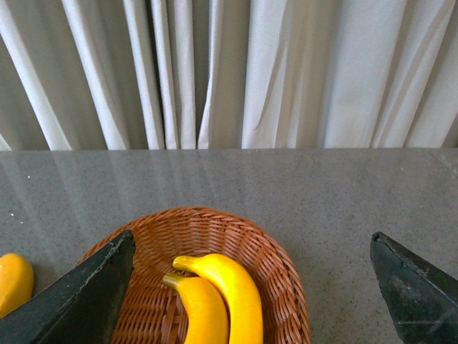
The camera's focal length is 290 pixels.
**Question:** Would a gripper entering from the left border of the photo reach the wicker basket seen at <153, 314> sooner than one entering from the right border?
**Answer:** Yes.

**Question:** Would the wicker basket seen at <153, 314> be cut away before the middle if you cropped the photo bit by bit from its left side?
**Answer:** Yes.

